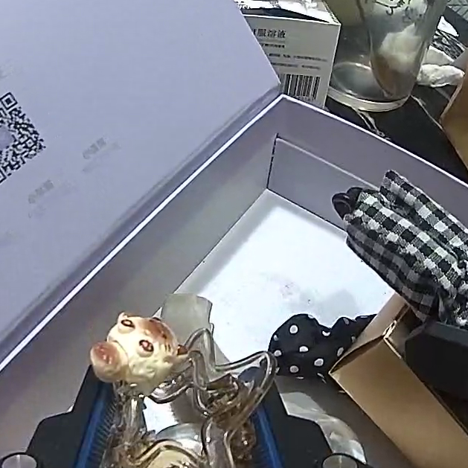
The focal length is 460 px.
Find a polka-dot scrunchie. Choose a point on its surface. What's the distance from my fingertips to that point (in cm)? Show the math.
Where the fingertips would meet: pixel (173, 381), depth ≈ 13.1 cm
Polka-dot scrunchie: pixel (311, 347), depth ≈ 14.6 cm
Forward = object depth - fingertip depth = 14.6 - 13.1 = 1.5 cm
Right of the fingertips ≈ 4.6 cm
Down from the fingertips ≈ -0.6 cm
Distance = √(forward² + right² + down²) = √(1.5² + 4.6² + (-0.6)²) = 4.9 cm
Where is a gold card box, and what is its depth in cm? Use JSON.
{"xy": [422, 428], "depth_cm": 11.6}
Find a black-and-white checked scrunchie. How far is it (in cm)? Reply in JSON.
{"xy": [422, 242], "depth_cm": 10.5}
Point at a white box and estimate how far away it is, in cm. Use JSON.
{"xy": [333, 130], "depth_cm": 17.2}
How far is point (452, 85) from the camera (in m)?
0.280
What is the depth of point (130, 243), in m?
0.137
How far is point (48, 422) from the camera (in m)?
0.094
